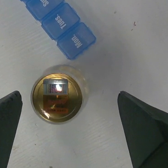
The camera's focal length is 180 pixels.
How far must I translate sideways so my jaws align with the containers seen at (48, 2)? left: 2.5 cm
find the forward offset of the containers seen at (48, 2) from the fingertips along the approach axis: 10.7 cm
